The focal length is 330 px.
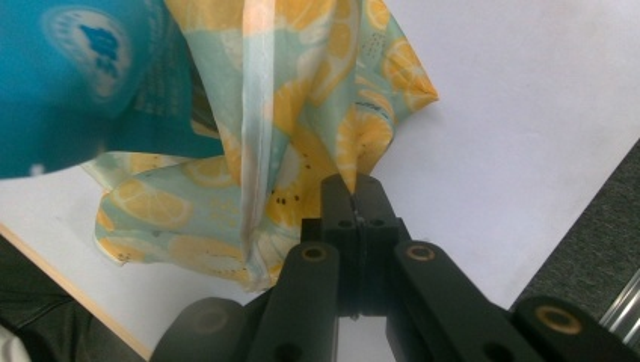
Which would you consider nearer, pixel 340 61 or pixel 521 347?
pixel 521 347

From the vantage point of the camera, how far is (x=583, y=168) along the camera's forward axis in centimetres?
23.2

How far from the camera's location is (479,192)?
241 mm

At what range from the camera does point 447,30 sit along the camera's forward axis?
244mm

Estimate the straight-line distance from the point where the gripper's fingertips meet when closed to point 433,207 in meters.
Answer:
0.153

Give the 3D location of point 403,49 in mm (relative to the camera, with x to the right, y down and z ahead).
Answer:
(51, -80, 198)

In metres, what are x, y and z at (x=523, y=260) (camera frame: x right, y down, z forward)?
(0.148, 0.058, 0.236)

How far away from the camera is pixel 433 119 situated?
0.245 meters

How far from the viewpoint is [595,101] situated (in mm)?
231

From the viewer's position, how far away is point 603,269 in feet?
3.100

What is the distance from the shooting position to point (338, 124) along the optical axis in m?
0.095

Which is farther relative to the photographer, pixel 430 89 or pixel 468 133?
pixel 468 133

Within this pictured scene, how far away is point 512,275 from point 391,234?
20.6cm

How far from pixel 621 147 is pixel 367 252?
25.2 cm

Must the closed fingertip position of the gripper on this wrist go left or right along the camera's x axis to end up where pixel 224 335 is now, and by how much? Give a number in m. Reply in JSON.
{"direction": "left", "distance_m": 0.024}

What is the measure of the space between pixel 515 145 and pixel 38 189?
39.1cm

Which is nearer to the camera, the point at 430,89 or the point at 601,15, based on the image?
the point at 430,89

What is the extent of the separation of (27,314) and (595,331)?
565mm

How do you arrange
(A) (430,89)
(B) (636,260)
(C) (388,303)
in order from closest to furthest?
(C) (388,303), (A) (430,89), (B) (636,260)

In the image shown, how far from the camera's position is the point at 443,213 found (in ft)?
0.799

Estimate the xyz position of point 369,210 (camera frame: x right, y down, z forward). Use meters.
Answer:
(0.014, 0.008, 0.090)

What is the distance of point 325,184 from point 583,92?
0.231 meters

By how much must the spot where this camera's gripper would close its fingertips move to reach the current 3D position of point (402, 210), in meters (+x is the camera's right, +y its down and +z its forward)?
(0.053, 0.016, 0.135)

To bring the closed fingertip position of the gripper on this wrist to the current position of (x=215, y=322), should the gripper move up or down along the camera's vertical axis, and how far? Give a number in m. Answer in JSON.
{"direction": "down", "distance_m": 0.017}

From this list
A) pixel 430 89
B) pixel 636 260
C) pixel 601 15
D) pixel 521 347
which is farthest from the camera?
pixel 636 260

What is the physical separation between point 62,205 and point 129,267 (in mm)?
81

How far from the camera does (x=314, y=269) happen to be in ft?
0.218
